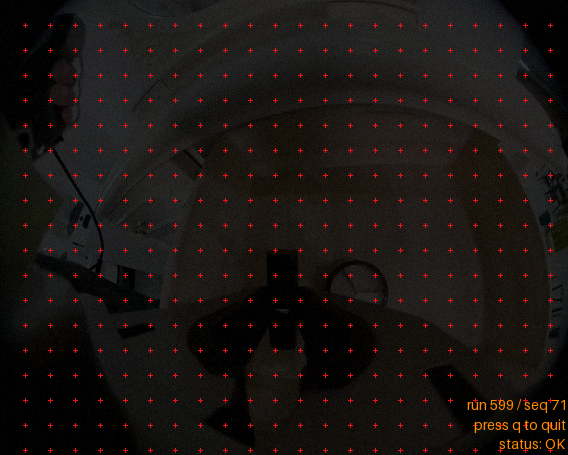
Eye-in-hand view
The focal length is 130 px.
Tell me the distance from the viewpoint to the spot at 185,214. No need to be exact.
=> 11 cm
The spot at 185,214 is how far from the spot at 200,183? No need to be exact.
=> 4 cm
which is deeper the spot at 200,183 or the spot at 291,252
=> the spot at 200,183
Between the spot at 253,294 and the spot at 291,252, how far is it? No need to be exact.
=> 4 cm
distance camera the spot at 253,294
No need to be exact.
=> 9 cm
